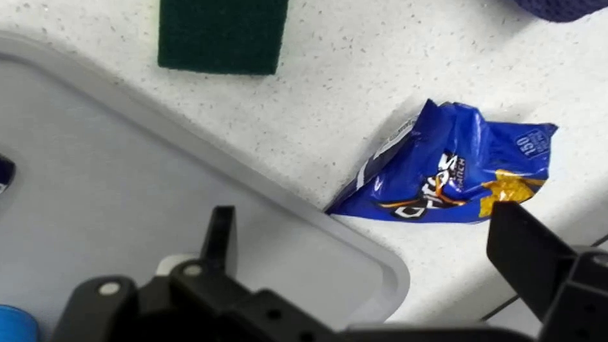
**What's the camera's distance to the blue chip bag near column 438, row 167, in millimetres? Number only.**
325

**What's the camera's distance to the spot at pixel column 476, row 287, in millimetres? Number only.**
489

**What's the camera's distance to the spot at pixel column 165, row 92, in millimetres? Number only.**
291

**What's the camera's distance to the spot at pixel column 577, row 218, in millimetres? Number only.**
466

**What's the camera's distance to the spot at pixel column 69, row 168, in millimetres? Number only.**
300

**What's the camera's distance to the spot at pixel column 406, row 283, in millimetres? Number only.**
431

